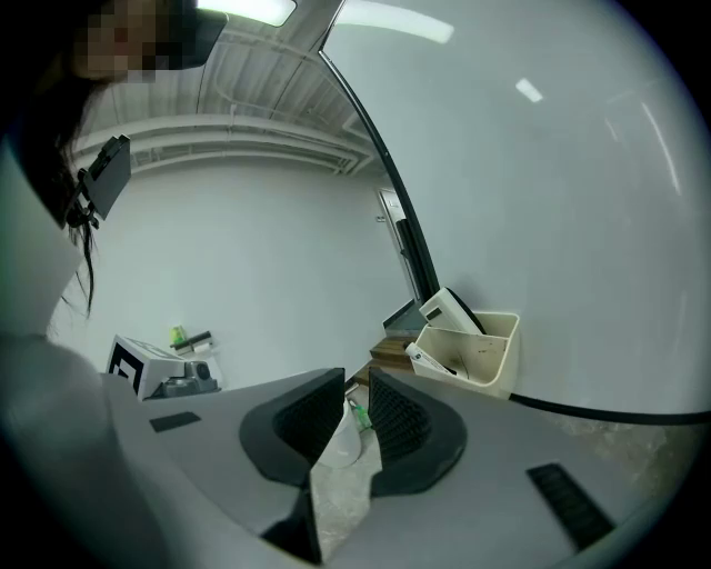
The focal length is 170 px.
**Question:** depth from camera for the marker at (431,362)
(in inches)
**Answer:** Depth: 7.1 inches.

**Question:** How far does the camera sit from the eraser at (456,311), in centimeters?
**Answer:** About 17.5 centimeters.

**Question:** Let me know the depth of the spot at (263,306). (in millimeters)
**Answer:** About 1204 millimeters from the camera.

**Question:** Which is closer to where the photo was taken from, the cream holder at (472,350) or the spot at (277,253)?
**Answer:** The cream holder at (472,350) is the nearer one.

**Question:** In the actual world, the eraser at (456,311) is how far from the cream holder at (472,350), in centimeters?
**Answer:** approx 5.2 centimeters

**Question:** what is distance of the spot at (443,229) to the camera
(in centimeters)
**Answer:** Approximately 19.2 centimeters.

